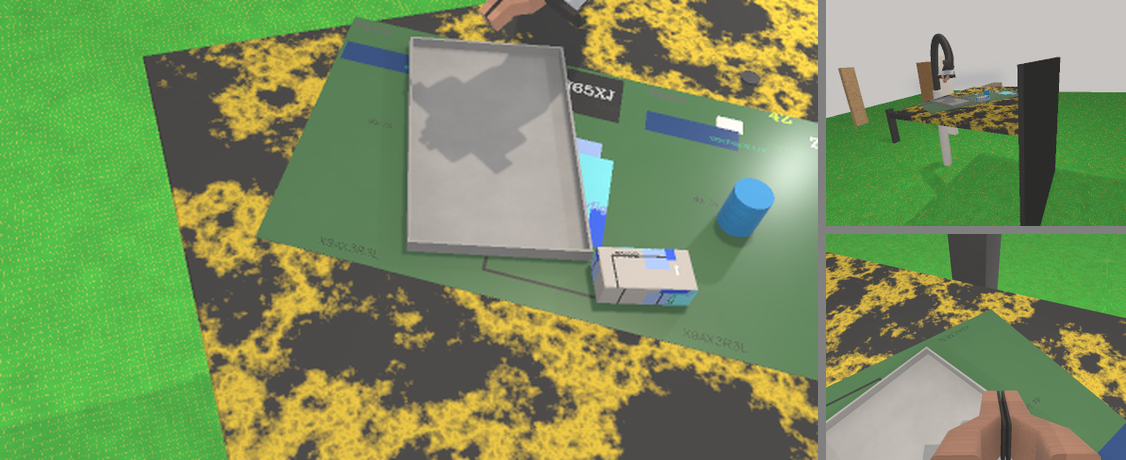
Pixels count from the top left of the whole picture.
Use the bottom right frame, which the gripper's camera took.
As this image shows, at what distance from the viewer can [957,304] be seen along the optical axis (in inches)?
15.53

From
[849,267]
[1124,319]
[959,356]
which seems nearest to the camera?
[959,356]

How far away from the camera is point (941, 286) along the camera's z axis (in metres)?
0.43

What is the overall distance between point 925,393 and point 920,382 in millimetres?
18

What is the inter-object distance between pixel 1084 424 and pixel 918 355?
22.4 cm

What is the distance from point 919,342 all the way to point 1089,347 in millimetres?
257

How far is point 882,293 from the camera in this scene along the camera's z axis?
0.42m

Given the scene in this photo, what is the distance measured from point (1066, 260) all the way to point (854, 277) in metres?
2.10

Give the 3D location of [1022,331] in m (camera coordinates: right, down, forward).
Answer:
(0.075, -0.024, 0.345)

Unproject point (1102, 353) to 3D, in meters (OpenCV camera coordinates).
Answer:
(0.187, 0.009, 0.313)

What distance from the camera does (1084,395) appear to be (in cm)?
26.6

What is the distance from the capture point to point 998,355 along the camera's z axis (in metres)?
0.31

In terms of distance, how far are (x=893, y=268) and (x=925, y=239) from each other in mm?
2237

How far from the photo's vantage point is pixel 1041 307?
0.39 meters

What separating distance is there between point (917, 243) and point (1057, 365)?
2460 mm

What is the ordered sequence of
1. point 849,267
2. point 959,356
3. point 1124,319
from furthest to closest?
point 849,267
point 1124,319
point 959,356

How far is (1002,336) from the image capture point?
0.34 meters

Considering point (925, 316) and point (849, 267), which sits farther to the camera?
point (849, 267)

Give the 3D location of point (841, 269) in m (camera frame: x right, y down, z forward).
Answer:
(-0.294, -0.169, 0.481)

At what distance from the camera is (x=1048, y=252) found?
2206 millimetres

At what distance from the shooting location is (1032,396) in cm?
26.7
